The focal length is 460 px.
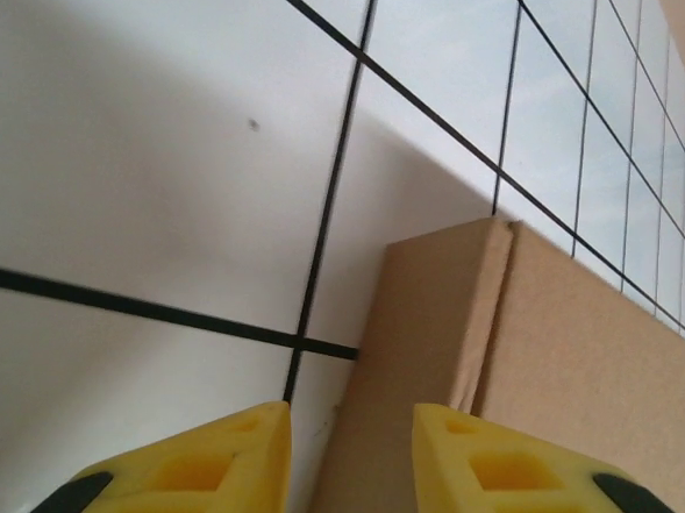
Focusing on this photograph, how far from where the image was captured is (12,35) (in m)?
0.091

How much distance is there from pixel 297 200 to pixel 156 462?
87 millimetres

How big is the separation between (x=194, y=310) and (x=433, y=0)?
160 mm

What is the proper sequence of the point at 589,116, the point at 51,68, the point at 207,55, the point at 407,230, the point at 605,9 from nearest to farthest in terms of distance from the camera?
1. the point at 51,68
2. the point at 207,55
3. the point at 407,230
4. the point at 589,116
5. the point at 605,9

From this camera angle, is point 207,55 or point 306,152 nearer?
point 207,55

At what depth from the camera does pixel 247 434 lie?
0.077 m

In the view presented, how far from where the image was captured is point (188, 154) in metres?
0.116

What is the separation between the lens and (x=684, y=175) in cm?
51.5

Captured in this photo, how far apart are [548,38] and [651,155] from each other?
229 mm

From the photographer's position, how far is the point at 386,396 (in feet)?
0.454

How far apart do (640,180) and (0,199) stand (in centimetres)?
44.8

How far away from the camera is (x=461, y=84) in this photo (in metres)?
0.203

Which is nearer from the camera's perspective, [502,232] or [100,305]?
[100,305]

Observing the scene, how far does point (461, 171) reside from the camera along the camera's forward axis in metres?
0.201

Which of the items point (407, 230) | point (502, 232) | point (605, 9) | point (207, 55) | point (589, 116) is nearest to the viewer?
point (207, 55)

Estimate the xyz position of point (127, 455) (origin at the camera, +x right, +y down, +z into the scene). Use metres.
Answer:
(-0.033, 0.030, 0.069)

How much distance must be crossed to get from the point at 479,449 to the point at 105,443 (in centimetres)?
8.0

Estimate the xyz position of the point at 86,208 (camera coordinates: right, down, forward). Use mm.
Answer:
(-56, -10, 100)

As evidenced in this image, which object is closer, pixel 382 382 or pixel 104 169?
pixel 104 169

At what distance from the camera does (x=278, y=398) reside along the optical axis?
0.436 ft

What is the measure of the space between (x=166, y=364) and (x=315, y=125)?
0.272ft

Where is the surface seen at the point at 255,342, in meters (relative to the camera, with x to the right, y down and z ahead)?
(-0.024, 0.024, 0.128)

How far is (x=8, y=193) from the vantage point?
0.090 m
